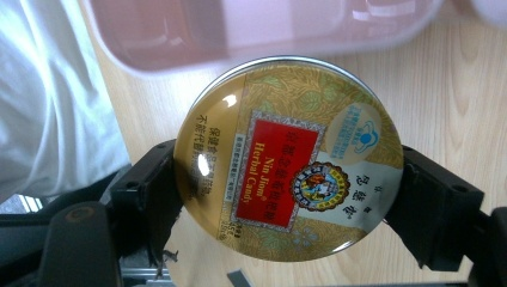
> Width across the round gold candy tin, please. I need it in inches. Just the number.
2.7
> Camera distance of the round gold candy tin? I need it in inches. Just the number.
3.0
